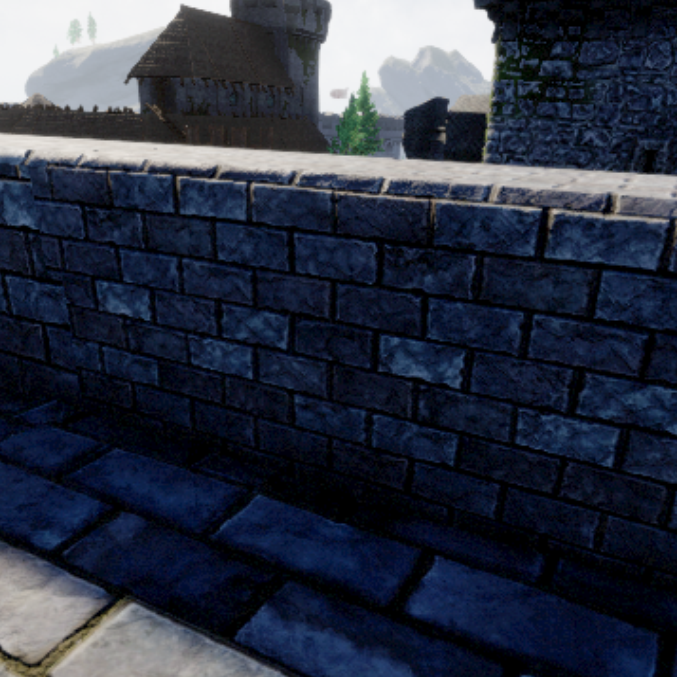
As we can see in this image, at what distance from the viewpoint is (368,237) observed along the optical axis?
1727 millimetres

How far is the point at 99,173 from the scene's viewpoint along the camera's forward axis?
2.13 meters

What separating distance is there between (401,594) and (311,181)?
119 centimetres

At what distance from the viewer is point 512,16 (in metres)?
15.4

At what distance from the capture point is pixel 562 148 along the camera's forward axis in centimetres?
1581

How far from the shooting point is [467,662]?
1.38m

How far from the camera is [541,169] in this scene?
2.24m

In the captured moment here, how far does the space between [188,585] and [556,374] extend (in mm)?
1141

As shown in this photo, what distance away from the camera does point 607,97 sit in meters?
15.0

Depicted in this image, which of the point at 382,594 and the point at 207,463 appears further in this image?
the point at 207,463

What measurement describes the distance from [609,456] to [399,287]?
0.73 metres

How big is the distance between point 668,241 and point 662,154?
15486 millimetres

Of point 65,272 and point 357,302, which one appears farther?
point 65,272

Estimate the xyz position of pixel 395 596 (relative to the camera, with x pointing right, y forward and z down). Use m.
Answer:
(0.16, 1.60, 0.70)

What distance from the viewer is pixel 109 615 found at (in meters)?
1.49

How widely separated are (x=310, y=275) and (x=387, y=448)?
589mm

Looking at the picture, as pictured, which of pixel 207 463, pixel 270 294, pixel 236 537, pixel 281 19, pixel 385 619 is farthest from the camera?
pixel 281 19

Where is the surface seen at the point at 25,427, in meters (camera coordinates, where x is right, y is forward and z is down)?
(-1.26, 2.45, 0.37)

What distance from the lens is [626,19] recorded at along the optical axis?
1446 centimetres

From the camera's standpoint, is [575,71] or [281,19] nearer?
[575,71]

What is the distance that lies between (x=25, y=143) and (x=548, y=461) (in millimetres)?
2567

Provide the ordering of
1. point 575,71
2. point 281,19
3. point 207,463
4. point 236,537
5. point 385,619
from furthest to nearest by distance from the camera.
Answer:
point 281,19, point 575,71, point 207,463, point 236,537, point 385,619

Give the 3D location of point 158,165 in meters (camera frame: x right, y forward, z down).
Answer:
(-0.59, 2.05, -0.56)
